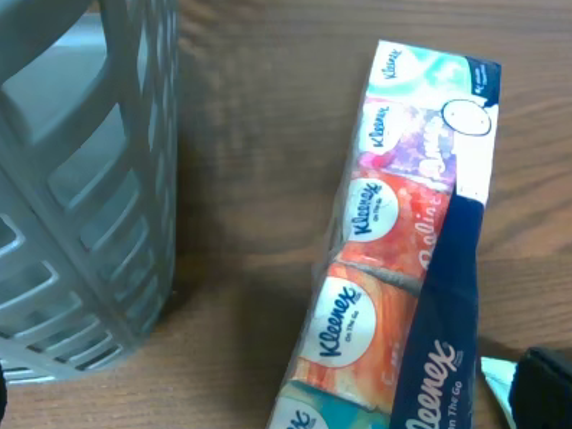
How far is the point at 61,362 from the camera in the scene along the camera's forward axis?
0.521 feet

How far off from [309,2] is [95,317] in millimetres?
336

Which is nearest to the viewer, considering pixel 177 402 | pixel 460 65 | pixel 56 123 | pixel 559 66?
pixel 56 123

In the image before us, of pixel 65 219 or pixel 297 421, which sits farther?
pixel 297 421

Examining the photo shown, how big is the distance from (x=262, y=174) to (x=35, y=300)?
0.653ft

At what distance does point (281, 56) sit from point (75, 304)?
27.7 cm

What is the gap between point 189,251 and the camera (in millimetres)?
266

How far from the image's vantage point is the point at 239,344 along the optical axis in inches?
9.43

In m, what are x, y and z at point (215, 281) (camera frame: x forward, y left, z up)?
(0.257, 0.039, -0.037)

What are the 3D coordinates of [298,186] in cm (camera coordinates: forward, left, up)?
(29.4, -0.8, 1.7)

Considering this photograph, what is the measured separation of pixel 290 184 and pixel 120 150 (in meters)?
0.196

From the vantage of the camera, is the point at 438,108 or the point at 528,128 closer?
the point at 438,108

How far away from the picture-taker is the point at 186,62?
1.142 ft

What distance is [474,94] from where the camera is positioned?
0.264m

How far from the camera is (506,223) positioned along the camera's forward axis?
28.7cm

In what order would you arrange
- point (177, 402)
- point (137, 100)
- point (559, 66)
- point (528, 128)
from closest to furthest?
point (137, 100), point (177, 402), point (528, 128), point (559, 66)

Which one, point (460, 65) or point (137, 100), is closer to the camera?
point (137, 100)

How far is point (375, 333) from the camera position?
18.5cm

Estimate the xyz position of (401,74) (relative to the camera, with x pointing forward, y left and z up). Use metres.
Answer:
(0.271, -0.065, 0.080)

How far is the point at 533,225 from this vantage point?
0.287 meters

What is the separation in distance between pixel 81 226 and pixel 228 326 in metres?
0.156

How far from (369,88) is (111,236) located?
190mm

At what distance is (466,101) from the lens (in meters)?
0.259
